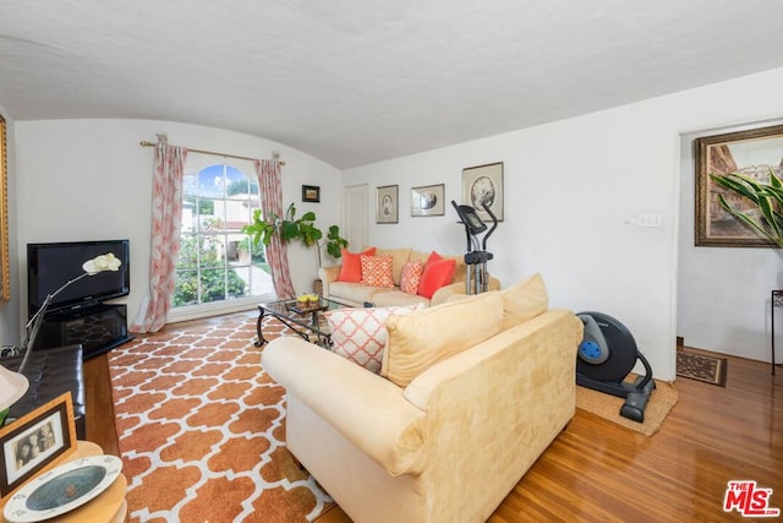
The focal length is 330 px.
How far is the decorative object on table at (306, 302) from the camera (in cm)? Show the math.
Edges: (295, 305), (320, 305)
Actual size ≈ 25.4 cm
Size in the image = 320 - 295 = 25 px
Distance = focal length * actual size / size in the image = 330 * 25.4 / 25 = 335.3 cm
